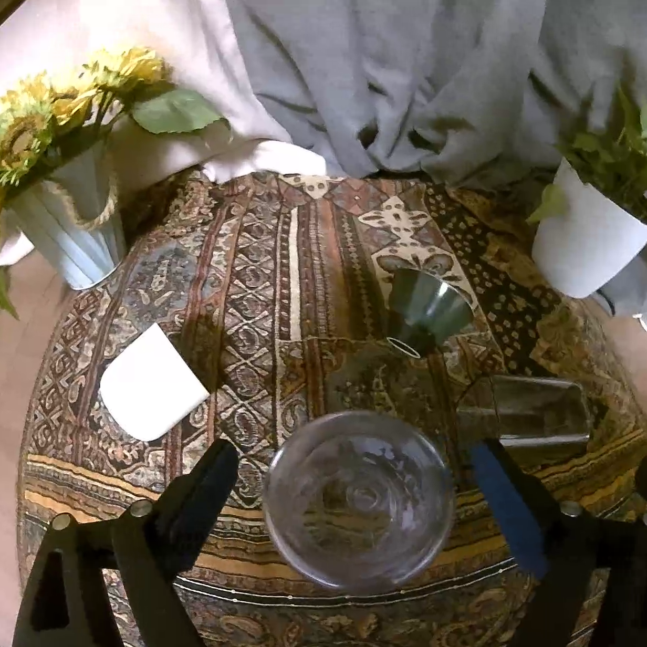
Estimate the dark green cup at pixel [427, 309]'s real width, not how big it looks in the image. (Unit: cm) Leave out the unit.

6.5

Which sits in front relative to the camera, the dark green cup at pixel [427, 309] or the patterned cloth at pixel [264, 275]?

dark green cup

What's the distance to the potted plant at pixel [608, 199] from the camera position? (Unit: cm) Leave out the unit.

21.5

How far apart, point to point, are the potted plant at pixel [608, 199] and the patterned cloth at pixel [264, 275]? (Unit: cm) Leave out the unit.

36.0

